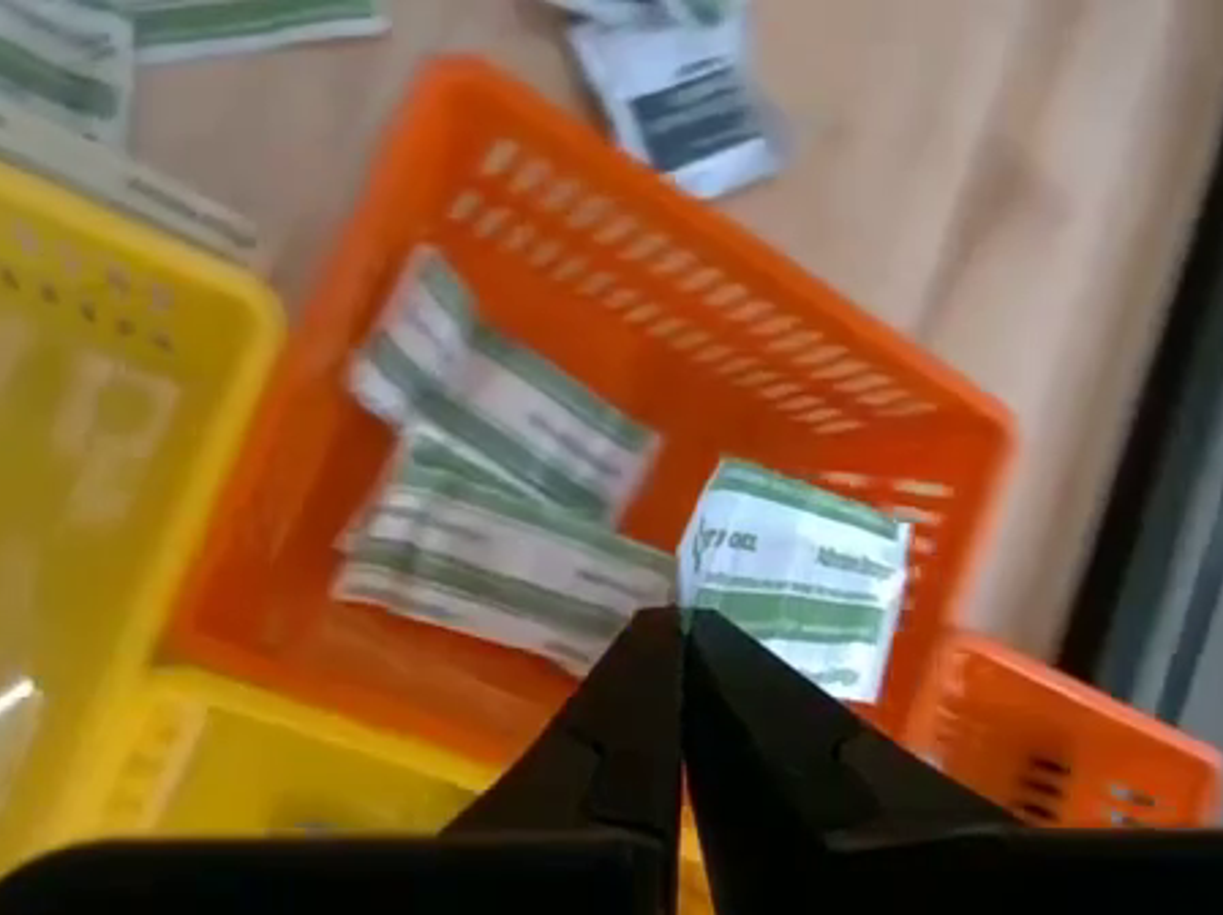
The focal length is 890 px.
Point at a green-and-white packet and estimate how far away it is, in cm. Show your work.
Location: (475, 559)
Edge pixels: (482, 638), (539, 503)
Apparent span = √((539 − 482)² + (638 − 503)²) = 147 px
Physical span ≈ 3.5 cm
Distance from the camera = focal length × physical span ÷ apparent span = 890 × 3.5 ÷ 147 = 21.2 cm
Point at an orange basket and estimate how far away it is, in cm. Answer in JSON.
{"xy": [616, 273], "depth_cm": 20.1}
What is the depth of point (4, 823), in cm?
17.5
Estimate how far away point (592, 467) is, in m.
0.219
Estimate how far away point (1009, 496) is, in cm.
27.8
